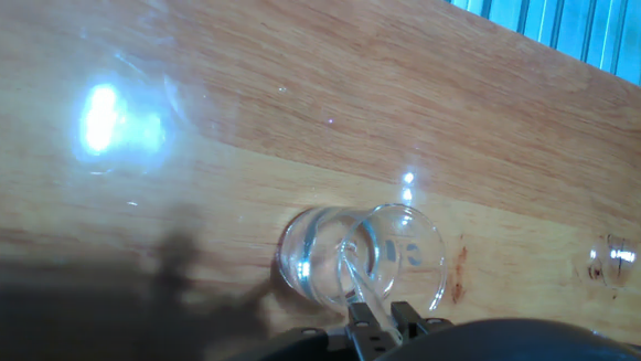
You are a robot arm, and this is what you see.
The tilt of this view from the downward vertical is 26 deg.
